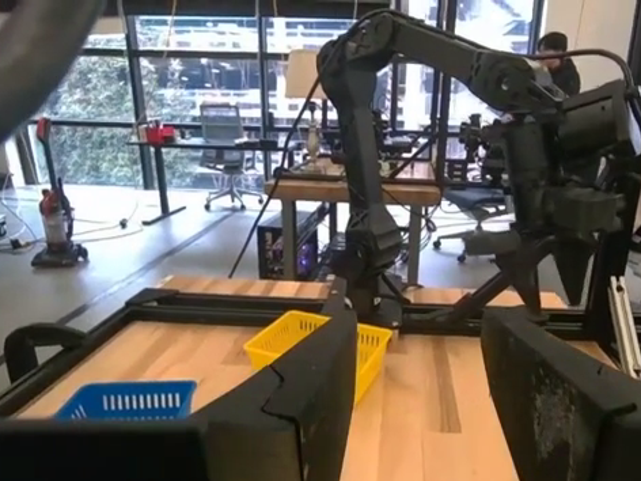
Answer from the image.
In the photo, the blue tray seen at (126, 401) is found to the left of the gripper.
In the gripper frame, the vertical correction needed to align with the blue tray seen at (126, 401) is 9 in down.
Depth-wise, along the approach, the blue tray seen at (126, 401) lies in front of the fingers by 10 in.
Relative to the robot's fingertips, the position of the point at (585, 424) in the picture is lower.
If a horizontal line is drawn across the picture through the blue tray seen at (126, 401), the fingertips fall above it.
